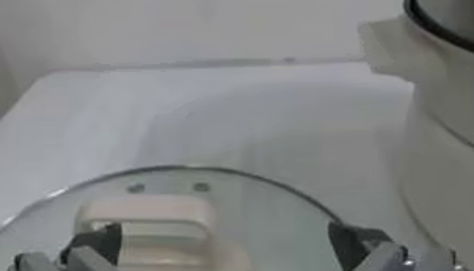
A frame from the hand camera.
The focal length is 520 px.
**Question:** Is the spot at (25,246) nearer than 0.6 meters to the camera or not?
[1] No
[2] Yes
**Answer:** [2]

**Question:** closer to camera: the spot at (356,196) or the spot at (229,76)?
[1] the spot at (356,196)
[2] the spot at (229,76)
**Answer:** [1]

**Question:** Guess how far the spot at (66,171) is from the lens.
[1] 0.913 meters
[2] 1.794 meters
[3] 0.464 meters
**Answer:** [3]

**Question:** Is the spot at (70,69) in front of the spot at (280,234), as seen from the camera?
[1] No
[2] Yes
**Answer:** [1]

